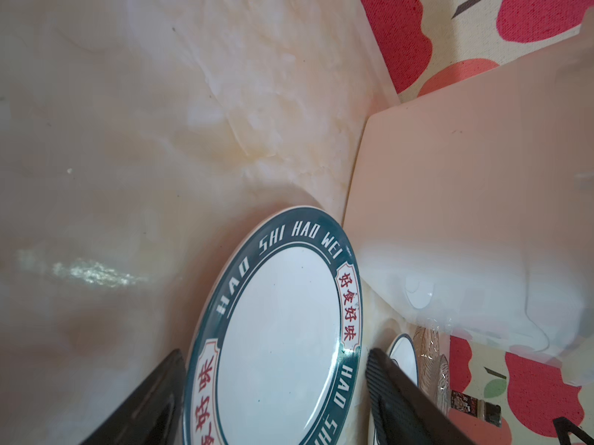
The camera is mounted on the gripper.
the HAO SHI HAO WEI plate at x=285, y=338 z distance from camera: 185 millimetres.
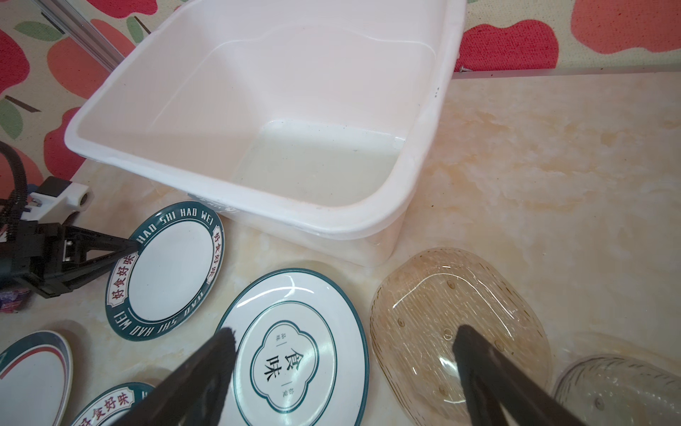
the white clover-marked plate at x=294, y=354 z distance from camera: 262 millimetres.
